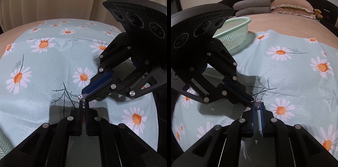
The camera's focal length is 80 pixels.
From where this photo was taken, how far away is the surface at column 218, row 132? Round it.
Approx. 6 cm.

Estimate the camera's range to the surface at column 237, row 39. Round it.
Approx. 21 cm.

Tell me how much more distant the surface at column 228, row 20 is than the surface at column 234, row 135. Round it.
Approx. 20 cm.

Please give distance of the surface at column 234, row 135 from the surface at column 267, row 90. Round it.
Approx. 9 cm.

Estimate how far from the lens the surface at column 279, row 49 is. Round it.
Approx. 18 cm.

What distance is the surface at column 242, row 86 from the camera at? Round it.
Approx. 13 cm.

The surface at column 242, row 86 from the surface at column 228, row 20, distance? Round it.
Approx. 33 cm.

